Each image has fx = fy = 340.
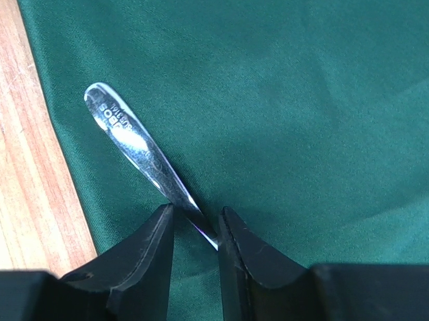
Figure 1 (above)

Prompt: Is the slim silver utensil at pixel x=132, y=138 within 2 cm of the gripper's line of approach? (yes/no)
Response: no

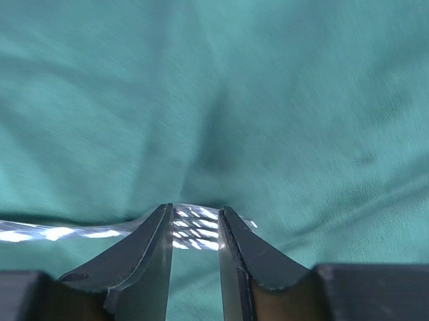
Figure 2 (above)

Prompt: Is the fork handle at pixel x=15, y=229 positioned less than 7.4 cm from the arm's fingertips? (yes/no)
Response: no

